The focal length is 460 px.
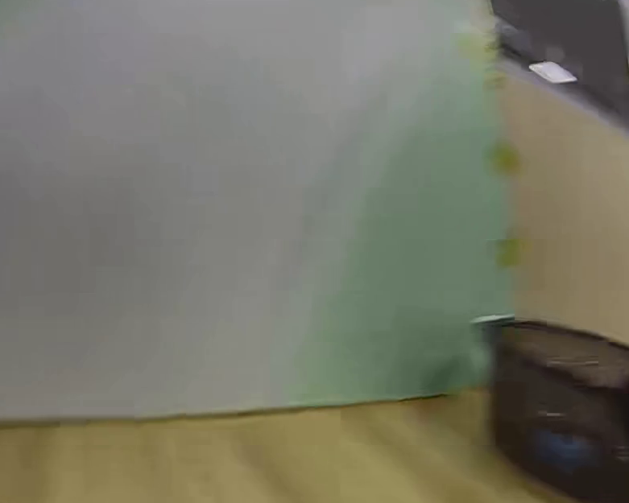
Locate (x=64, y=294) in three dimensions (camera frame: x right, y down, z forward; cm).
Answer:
(-27.7, 4.3, 45.8)

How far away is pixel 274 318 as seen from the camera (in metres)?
0.587

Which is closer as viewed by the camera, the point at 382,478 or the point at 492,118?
the point at 382,478

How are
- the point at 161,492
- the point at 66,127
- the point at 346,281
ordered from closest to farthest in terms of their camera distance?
the point at 161,492, the point at 66,127, the point at 346,281

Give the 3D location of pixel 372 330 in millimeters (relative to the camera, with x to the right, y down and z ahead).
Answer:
(86, 109, 664)

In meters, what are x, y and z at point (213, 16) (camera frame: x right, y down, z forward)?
(-0.105, -0.312, 0.556)

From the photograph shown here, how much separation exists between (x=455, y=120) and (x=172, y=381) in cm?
60.3

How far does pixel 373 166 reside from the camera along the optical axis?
2.169ft

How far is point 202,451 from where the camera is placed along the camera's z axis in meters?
0.393

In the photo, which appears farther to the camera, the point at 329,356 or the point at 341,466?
the point at 329,356

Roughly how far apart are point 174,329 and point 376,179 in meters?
0.352

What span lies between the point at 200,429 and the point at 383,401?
26.7 centimetres

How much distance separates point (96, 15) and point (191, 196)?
0.260 m

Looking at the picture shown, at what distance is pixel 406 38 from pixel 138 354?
63.2 cm

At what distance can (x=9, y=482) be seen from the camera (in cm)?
26.9

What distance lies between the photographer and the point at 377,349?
26.40 inches

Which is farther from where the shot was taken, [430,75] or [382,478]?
[430,75]

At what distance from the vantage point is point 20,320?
1.418 feet

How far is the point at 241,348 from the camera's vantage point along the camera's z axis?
1.859 ft

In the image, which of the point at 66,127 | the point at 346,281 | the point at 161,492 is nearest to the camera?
the point at 161,492

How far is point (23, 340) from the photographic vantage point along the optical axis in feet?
1.423

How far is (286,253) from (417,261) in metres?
0.221

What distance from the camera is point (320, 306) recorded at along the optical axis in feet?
2.035
